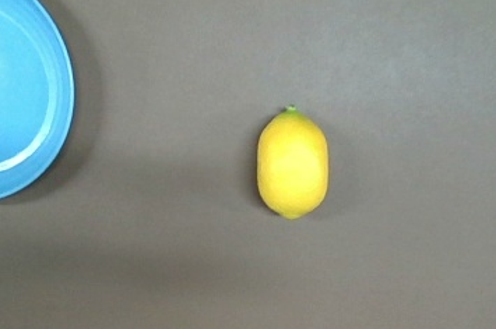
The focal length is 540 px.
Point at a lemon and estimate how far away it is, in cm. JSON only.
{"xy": [292, 161], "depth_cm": 42.0}
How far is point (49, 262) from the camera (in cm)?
49.8
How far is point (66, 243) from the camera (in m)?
0.494
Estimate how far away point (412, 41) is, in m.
0.458
